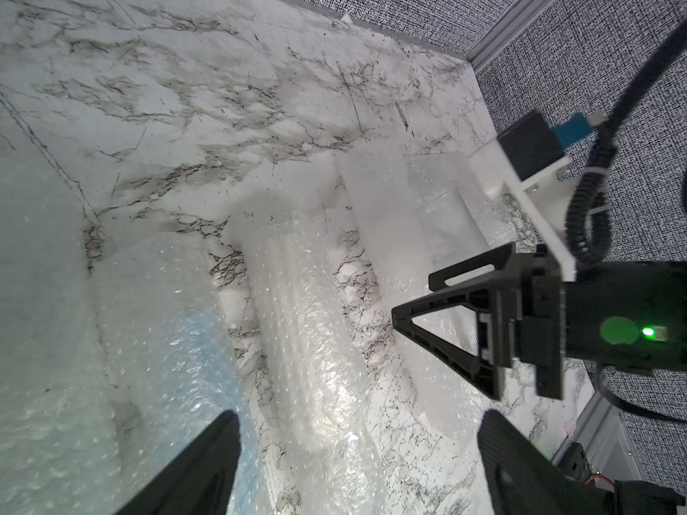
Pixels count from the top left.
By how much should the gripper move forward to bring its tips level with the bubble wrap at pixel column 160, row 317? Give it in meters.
0.090 meters.
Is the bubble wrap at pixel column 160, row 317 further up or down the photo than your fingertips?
The bubble wrap at pixel column 160, row 317 is further up in the photo.
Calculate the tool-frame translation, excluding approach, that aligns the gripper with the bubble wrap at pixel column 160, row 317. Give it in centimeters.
The gripper should go 12.5 centimeters left and 2.9 centimeters down.
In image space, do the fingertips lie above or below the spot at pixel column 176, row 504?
The fingertips appear above the spot at pixel column 176, row 504 in the picture.
